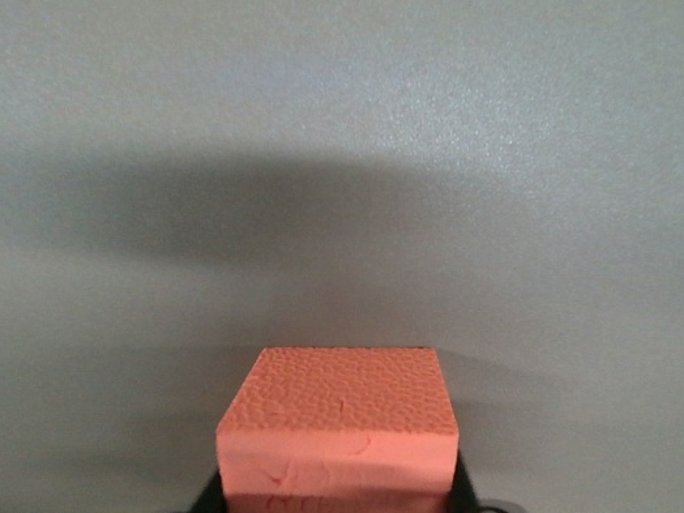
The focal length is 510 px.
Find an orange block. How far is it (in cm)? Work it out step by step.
Position in the image: (337, 439)
Endpoints: (223, 481), (450, 481)
Apparent size = 450 - 223 = 227 px
Actual size: about 5.8 cm
Distance = focal length * actual size / apparent size = 510 * 5.8 / 227 = 13.0 cm
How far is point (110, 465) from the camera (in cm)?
17.5
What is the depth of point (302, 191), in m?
0.151
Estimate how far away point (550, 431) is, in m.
0.172
